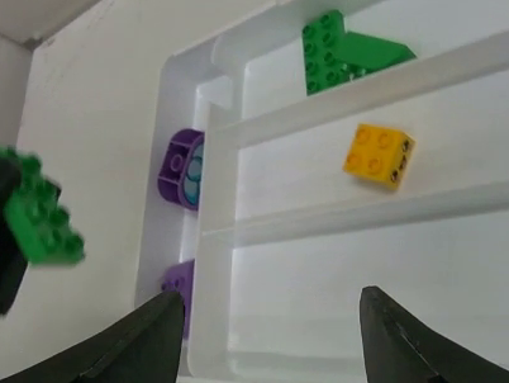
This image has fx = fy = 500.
Operator: Turn this picture upside down. Is the purple brick at [177, 179] then on the right or left of the yellow brick at [380, 151]?
Robot: right
Operator: Suppose the yellow brick at [380, 151] moved straight down the image without any sideways drift. Would it end up in the right half of the frame?
Robot: yes
